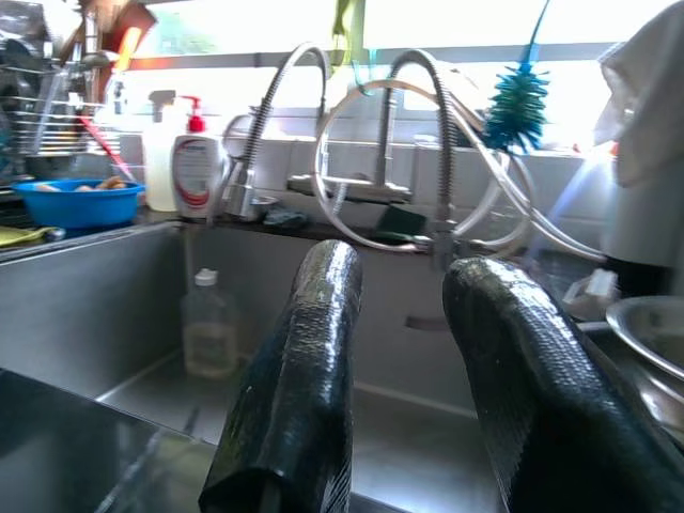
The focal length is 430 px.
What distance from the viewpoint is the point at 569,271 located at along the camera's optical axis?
18.39 inches

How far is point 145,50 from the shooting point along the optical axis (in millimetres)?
740

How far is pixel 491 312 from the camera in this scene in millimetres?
76

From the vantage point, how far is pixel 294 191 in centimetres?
62.7

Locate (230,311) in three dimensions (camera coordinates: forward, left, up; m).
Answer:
(0.642, 0.168, -0.096)

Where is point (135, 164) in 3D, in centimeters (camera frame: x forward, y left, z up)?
(75.3, 36.4, 14.5)

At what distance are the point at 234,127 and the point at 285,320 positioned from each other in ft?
2.184

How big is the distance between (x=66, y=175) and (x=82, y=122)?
10.0 cm

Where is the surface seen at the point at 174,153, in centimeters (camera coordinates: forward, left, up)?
(66.9, 26.2, 14.6)

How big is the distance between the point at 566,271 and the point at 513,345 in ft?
1.499

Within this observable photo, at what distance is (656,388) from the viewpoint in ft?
0.632

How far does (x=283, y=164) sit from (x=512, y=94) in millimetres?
360

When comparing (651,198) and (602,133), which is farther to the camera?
(602,133)

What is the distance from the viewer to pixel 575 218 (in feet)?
1.708

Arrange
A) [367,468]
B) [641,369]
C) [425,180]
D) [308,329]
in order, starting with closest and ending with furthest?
[308,329]
[641,369]
[367,468]
[425,180]

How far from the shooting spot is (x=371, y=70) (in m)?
0.588

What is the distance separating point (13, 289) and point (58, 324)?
0.070 m

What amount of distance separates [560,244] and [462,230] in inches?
4.61

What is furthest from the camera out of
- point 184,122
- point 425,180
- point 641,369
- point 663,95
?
point 184,122

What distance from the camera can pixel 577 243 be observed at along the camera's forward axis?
49.0 cm

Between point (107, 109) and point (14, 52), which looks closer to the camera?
point (14, 52)

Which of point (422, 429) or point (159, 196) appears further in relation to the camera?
point (159, 196)

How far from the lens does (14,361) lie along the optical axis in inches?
18.38
